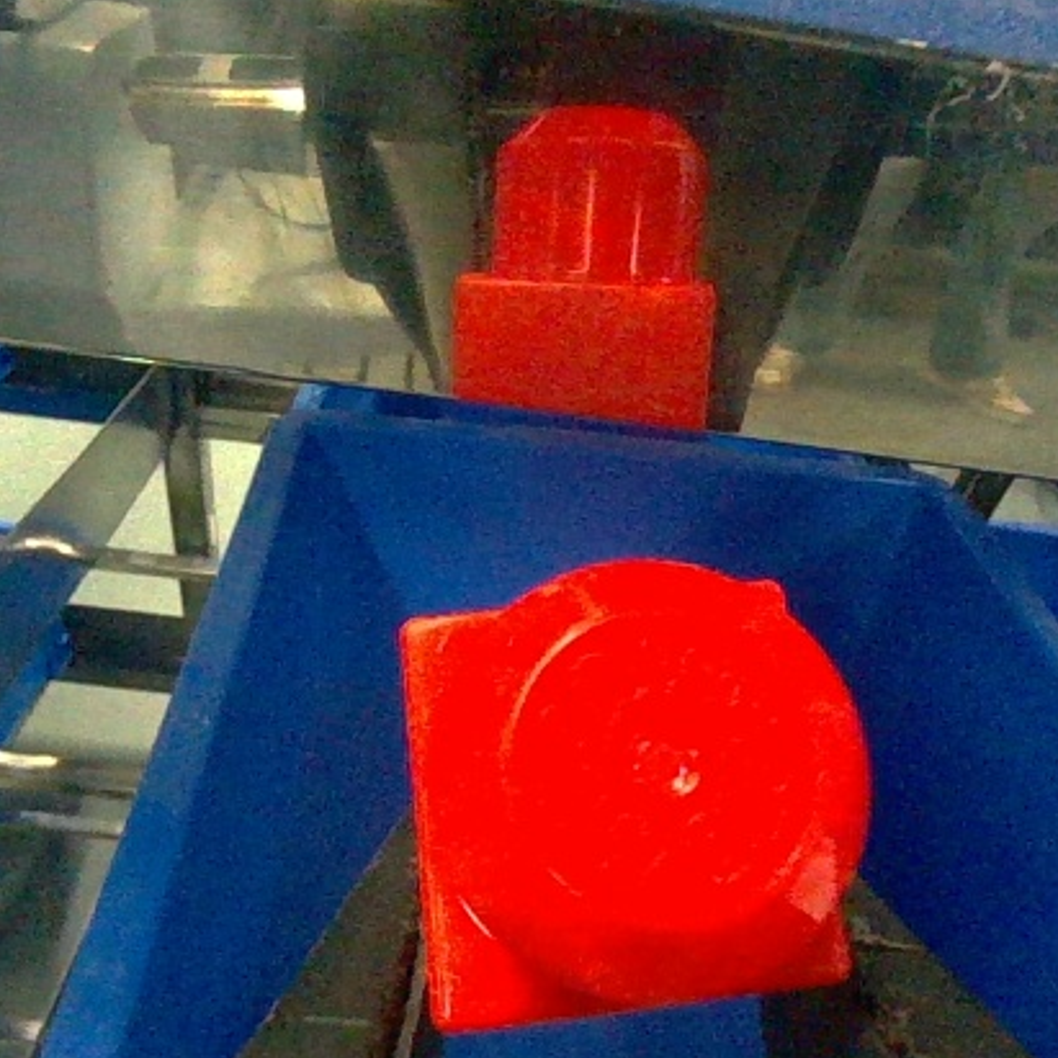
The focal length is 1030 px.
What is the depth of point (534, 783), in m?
0.068
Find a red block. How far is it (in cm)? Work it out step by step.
Location: (639, 752)
Opposite edges: (417, 810), (865, 761)
Apparent size = √((865 - 417)² + (810 - 761)²) = 451 px
Physical size ≈ 3.1 cm
Depth = focal length · physical size / apparent size = 1030 · 3.1 / 451 = 7.1 cm
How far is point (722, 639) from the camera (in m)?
0.072
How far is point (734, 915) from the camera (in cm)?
6.6
